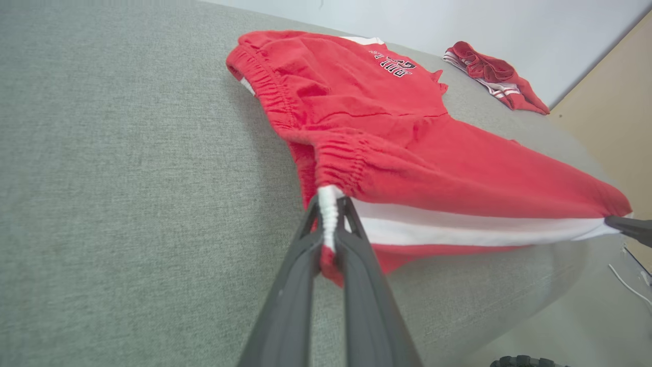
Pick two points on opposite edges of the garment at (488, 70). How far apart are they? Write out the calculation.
Actual size ≈ 24.1 cm
Edge pixels: (454, 45), (547, 113)
Size in pixels = √((547 − 454)² + (113 − 45)²) = 115 px
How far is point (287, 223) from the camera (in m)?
0.161
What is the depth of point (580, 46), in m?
0.916
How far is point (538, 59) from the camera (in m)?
0.904
